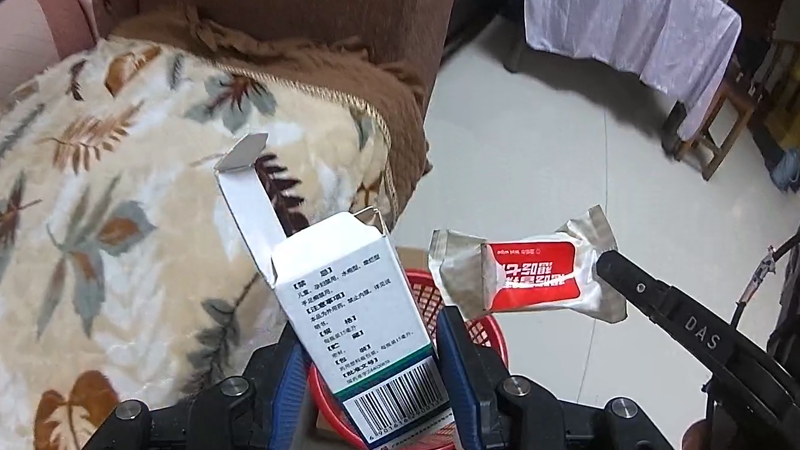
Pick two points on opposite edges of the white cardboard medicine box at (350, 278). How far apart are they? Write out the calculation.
True span ≈ 3.5 cm
Edge pixels: (285, 313), (396, 254)
Span in the image = √((396 - 285)² + (313 - 254)²) = 126 px
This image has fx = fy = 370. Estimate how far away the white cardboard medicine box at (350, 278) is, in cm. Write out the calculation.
Distance from the camera = focal length × true span / span in the image = 370 × 3.5 / 126 = 10.3 cm
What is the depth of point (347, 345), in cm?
10.1
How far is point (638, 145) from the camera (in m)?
1.290
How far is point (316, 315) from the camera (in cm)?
9.9
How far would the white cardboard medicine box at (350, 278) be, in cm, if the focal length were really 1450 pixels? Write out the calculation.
Distance from the camera = focal length × true span / span in the image = 1450 × 3.5 / 126 = 40.3 cm
